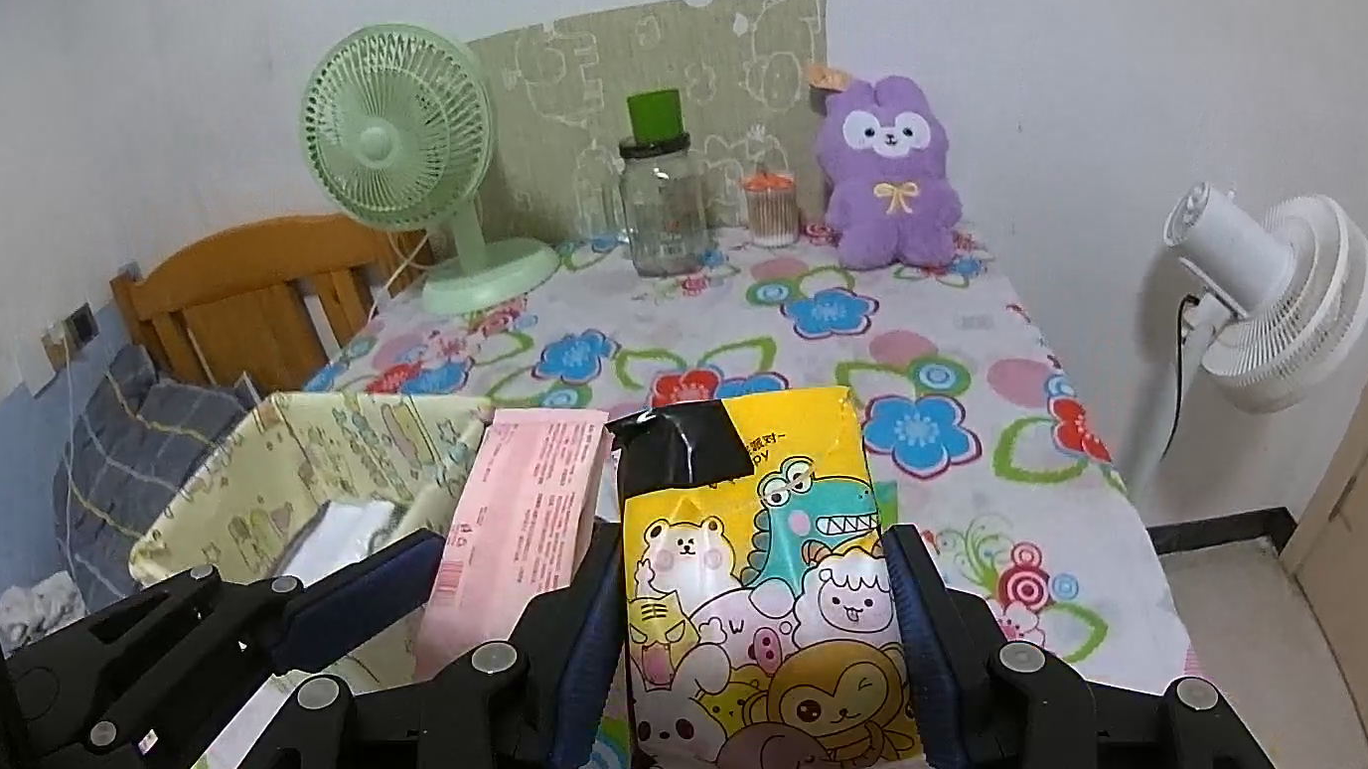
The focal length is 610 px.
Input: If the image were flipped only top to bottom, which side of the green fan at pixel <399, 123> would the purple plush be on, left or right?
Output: Right
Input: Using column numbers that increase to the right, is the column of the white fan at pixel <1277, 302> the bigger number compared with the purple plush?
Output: Yes
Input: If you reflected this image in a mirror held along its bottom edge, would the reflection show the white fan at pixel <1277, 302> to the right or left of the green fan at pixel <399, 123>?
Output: Right
